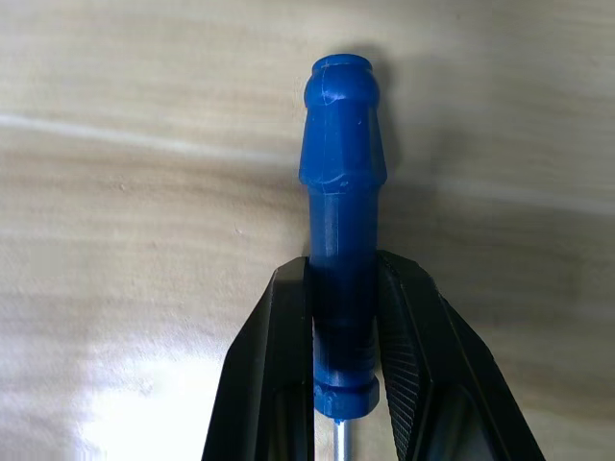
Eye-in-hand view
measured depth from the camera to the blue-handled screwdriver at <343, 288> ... 9 cm
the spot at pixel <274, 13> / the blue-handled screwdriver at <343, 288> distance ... 8 cm
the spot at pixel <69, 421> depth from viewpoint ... 11 cm
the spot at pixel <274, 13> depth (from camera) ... 11 cm
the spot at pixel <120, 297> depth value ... 11 cm
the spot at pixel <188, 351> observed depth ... 11 cm
